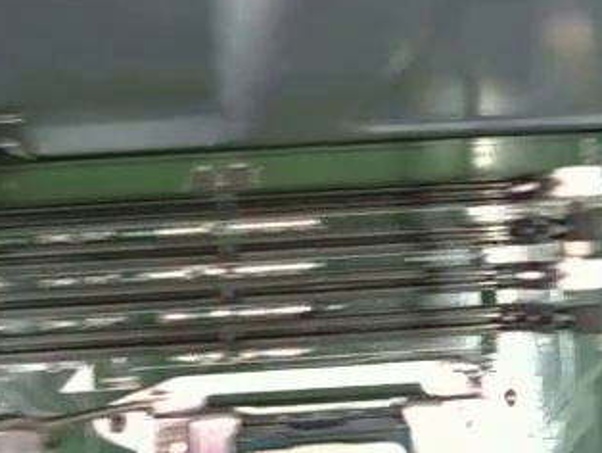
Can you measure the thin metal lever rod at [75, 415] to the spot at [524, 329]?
Best guess: 10.9 cm.
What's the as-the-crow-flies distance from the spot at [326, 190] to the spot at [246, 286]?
Around 3.0 cm.
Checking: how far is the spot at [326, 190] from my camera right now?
Roughly 18.3 cm from the viewpoint.
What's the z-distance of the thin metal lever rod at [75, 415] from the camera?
Approximately 17.5 cm.
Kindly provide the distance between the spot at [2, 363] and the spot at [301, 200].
It's about 8.1 cm.
